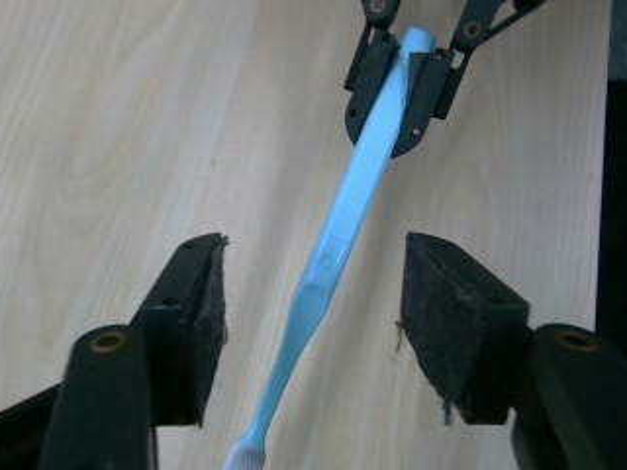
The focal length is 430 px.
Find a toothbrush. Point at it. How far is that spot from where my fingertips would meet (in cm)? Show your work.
Where the fingertips would meet: pixel (316, 263), depth ~ 11.4 cm
Toothbrush: pixel (377, 141), depth ~ 14.7 cm
Ahead = object depth - fingertip depth = 14.7 - 11.4 = 3.3 cm
Right of the fingertips ~ 2.4 cm
Down from the fingertips ~ -4.0 cm
Distance = sqrt(ahead**2 + right**2 + down**2) = sqrt(3.3**2 + 2.4**2 + (-4.0)**2) = 5.7 cm
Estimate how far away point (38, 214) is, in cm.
22.1
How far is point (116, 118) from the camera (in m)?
0.23
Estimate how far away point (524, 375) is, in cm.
7.0
